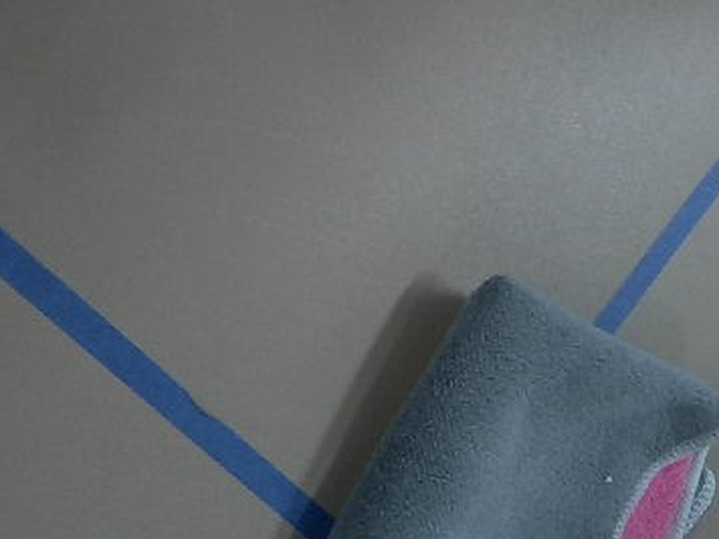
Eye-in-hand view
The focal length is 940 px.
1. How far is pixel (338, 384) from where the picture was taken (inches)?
~12.3 in
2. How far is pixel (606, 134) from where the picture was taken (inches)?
~13.3 in
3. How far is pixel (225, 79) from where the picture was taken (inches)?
~11.4 in
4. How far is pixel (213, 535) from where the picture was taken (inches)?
~11.9 in
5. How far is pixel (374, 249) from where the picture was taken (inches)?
~12.3 in
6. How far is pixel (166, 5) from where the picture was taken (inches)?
~11.1 in
